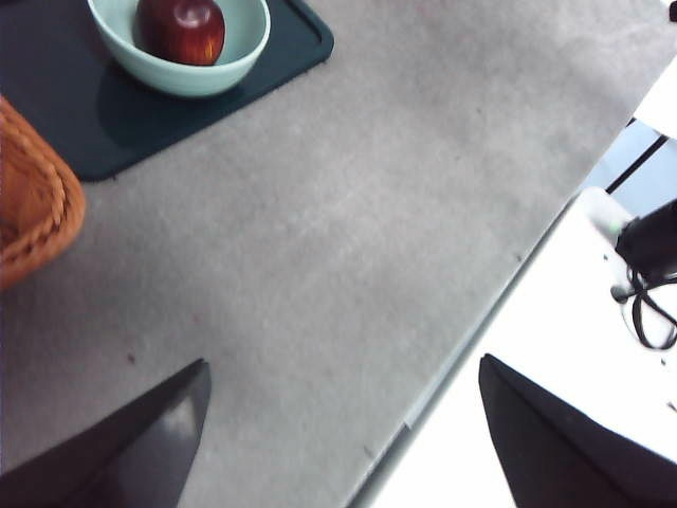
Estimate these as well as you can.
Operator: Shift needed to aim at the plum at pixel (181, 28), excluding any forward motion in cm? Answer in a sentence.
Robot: Move 11.3 cm to the left and 10.1 cm up.
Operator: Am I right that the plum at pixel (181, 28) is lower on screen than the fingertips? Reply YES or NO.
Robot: NO.
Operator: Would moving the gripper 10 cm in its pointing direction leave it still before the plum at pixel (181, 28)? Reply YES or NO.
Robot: YES.
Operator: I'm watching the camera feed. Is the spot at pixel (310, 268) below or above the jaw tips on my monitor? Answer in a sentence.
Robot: In the picture, the spot at pixel (310, 268) is above the jaw tips.
